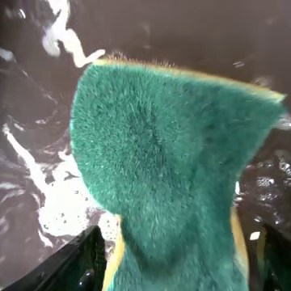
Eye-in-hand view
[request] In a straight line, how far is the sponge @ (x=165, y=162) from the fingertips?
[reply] 3cm
